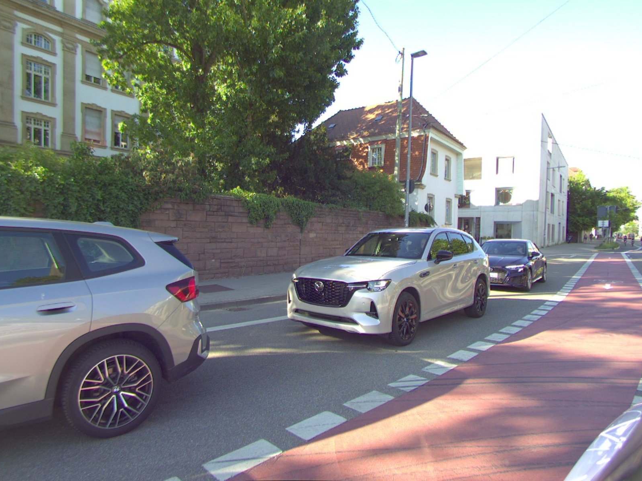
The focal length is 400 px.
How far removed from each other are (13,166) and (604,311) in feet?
42.1

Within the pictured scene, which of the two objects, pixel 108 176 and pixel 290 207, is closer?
pixel 108 176

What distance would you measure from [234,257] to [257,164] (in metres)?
4.69

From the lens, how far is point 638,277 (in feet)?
48.6

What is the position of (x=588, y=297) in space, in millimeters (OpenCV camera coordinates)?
(6476, 1330, 10177)

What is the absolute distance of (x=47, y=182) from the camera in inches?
327

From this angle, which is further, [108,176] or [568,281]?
[568,281]

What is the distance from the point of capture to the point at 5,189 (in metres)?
7.80

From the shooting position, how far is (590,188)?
224 ft

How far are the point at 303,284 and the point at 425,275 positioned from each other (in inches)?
72.0

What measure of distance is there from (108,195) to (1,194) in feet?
6.67

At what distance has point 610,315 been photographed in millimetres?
7976

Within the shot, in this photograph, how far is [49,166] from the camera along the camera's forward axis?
867 centimetres

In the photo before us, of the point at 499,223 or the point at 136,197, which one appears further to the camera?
the point at 499,223

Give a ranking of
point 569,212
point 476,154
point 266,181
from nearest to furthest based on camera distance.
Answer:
point 266,181
point 476,154
point 569,212

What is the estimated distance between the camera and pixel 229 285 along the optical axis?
10.3 m

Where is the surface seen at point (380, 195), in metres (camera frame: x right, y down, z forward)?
(2.89, -2.17, 19.84)

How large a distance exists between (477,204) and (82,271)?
4792 cm

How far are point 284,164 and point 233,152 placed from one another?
299 centimetres

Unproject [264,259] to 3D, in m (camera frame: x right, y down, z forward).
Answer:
(-1.88, 0.62, 13.10)

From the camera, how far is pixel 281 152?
706 inches

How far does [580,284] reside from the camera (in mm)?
12519

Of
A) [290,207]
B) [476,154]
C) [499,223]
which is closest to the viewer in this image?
[290,207]
